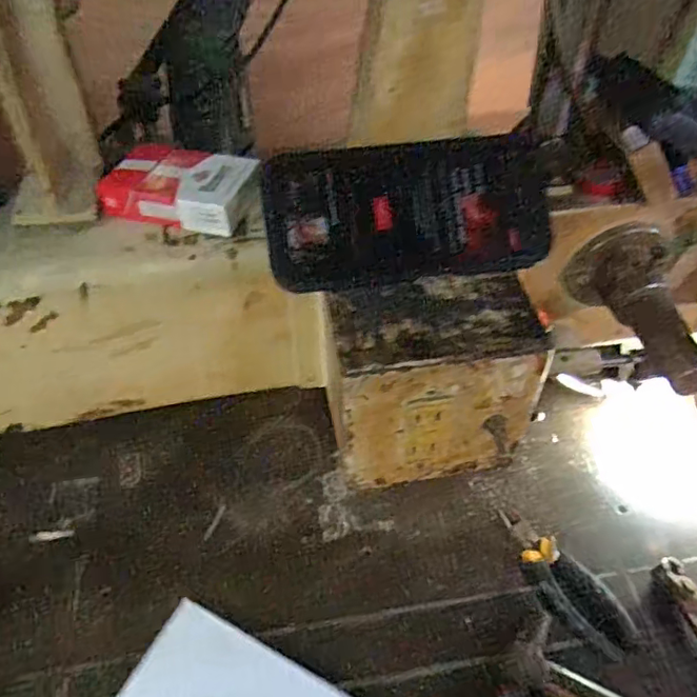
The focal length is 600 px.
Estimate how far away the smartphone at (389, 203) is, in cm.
36.3
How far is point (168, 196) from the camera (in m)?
0.378
